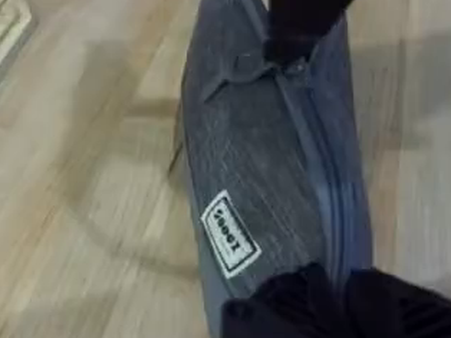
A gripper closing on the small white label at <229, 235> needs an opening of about 1.9 cm.
